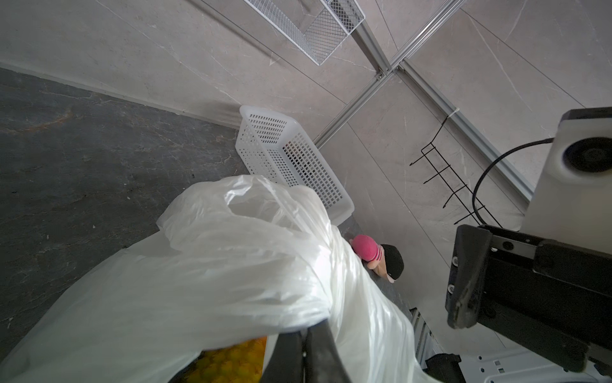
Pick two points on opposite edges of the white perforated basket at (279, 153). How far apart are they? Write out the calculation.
Actual size: about 35.0 cm
Edge pixels: (240, 126), (345, 191)
Size in pixels = sqrt((345 - 240)^2 + (191 - 126)^2) = 123 px
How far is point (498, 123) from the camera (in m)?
0.666
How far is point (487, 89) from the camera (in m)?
0.683
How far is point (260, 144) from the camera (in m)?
0.488
